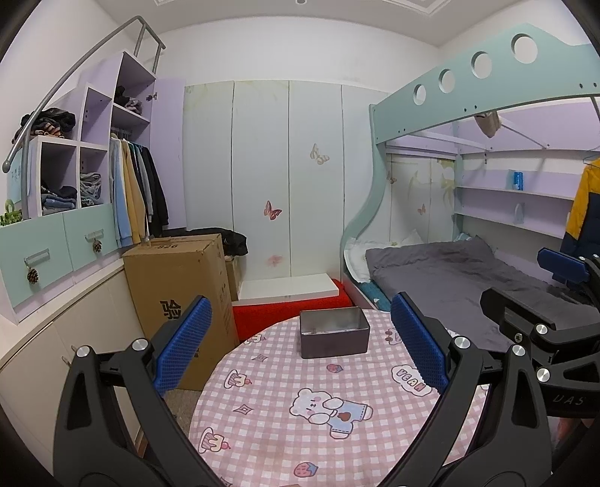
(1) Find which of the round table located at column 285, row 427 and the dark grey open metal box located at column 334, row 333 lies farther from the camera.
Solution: the dark grey open metal box
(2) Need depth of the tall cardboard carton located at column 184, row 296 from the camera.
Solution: 88 cm
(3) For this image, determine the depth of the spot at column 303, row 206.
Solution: 162 cm
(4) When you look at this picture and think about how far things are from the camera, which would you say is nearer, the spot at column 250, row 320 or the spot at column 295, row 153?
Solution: the spot at column 250, row 320
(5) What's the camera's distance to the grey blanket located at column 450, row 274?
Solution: 117 cm
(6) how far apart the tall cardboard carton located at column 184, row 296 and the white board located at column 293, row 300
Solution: 70 cm
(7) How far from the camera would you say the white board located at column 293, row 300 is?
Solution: 139 cm
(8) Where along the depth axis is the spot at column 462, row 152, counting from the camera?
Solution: 166 cm
